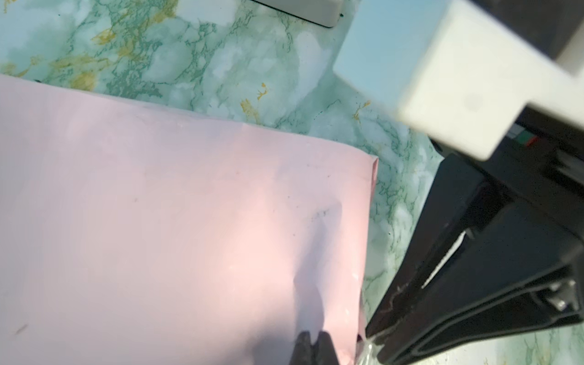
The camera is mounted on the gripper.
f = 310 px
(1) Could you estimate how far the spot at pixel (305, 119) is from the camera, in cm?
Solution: Around 21.7 centimetres.
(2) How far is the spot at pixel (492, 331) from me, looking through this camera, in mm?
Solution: Depth: 119 millimetres.
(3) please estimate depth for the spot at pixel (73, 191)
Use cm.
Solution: Estimated at 10.8 centimetres.
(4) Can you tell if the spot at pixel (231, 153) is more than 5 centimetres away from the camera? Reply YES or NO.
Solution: YES
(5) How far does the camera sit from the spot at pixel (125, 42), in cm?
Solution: Maybe 21.3 centimetres.
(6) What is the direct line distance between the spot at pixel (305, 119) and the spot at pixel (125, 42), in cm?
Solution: Just about 13.2 centimetres.
